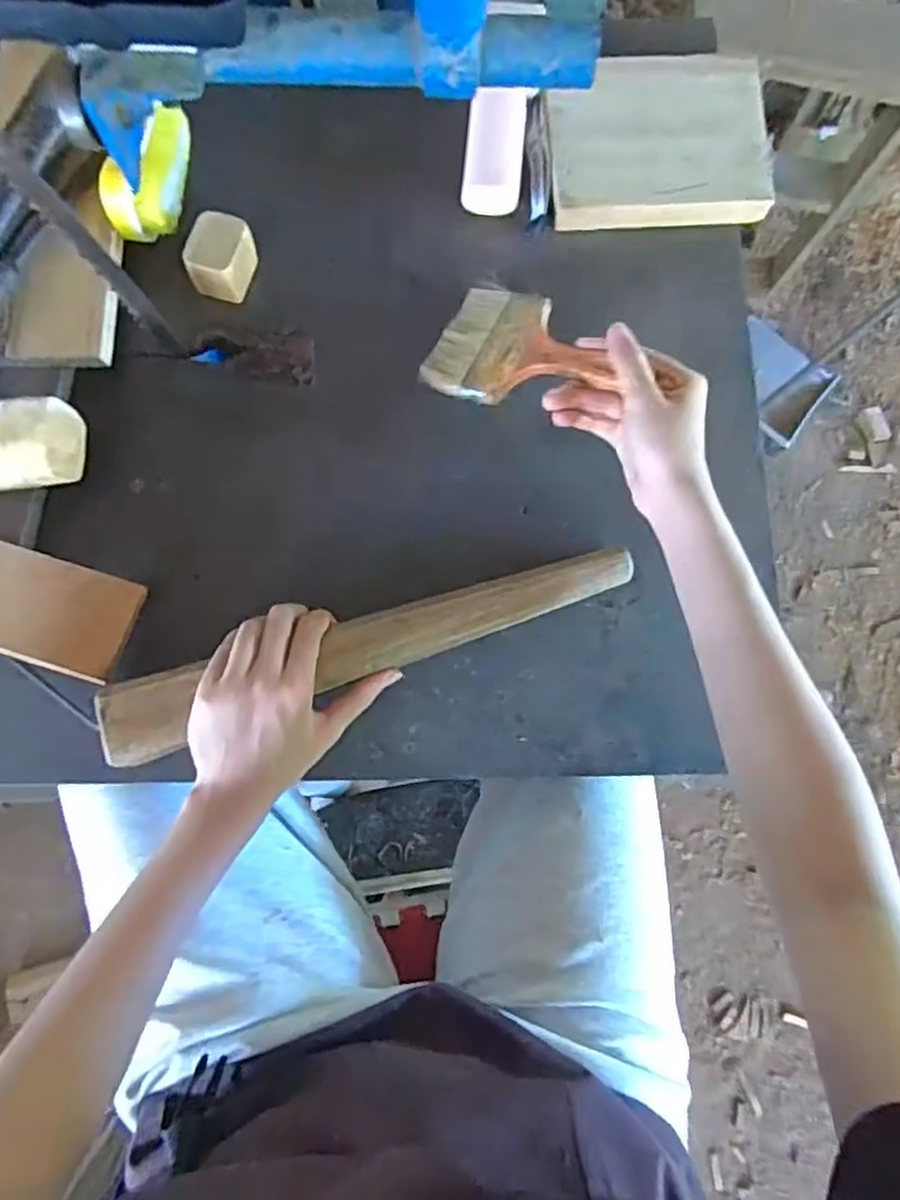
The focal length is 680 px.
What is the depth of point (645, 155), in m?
0.53
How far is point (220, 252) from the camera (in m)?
0.50
